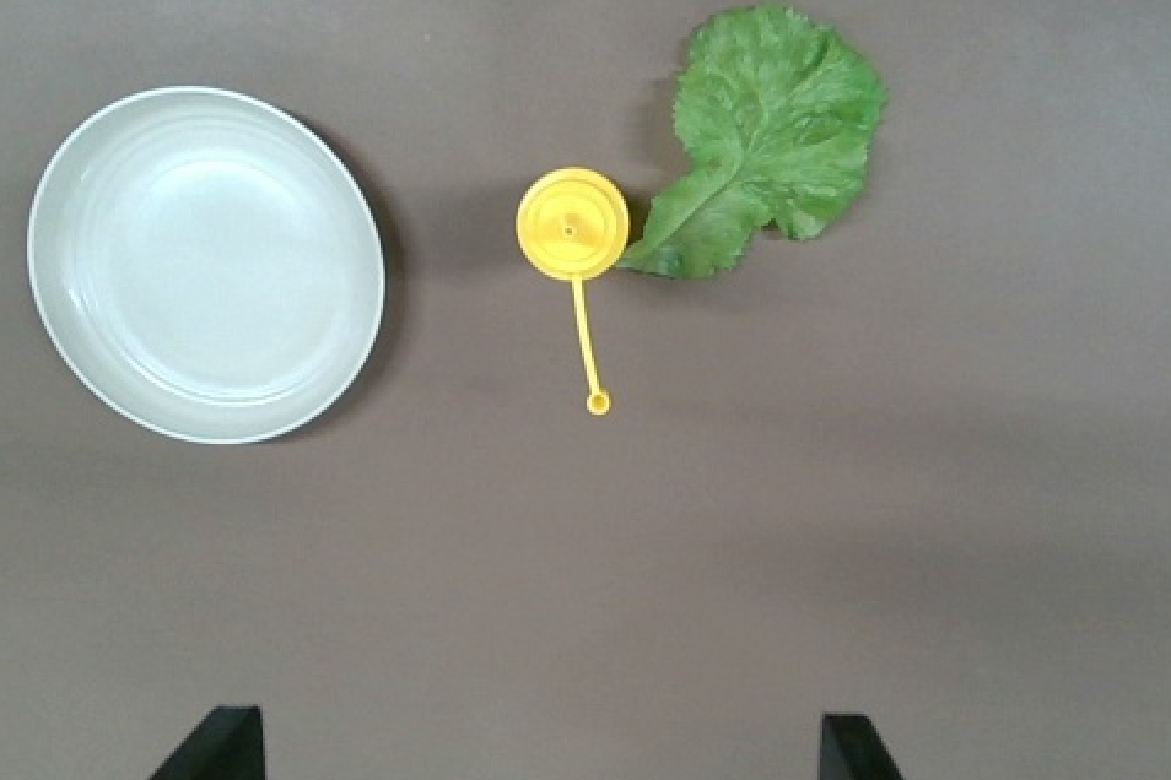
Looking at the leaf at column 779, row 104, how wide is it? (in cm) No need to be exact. 11
